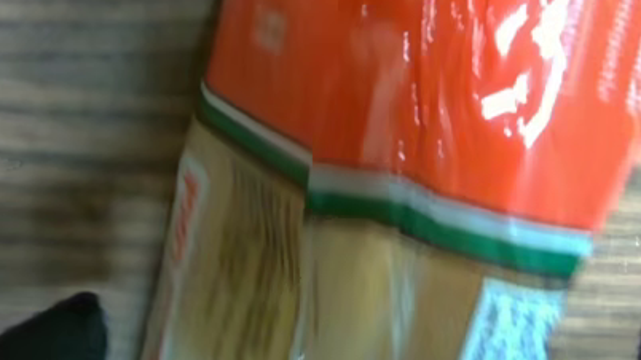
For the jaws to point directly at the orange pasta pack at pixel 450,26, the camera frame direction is up.
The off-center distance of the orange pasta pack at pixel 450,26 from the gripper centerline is 1.3cm to the right.
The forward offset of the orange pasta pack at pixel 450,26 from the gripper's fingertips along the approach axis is 0.6cm.
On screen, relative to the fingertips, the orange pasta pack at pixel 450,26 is higher.
